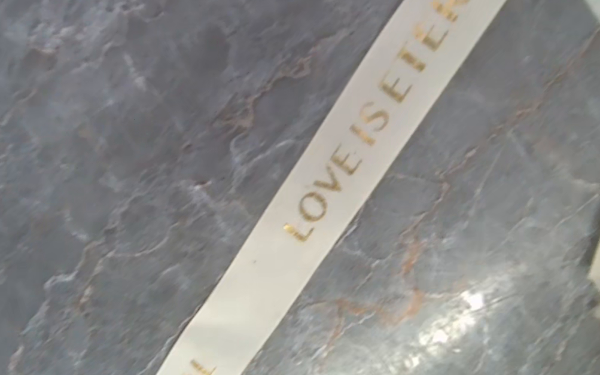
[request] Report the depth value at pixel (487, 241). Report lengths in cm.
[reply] 13.2 centimetres
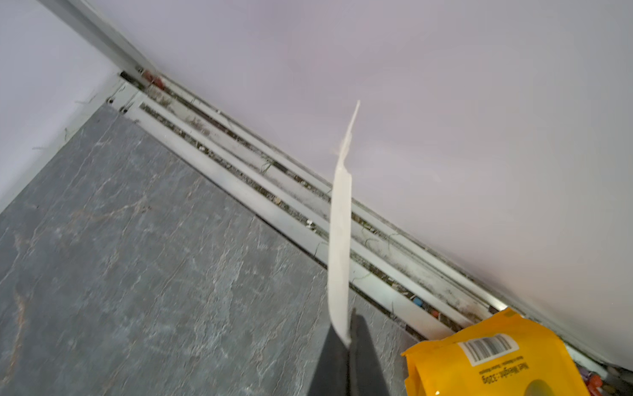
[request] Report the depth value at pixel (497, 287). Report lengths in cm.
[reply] 31.2 centimetres
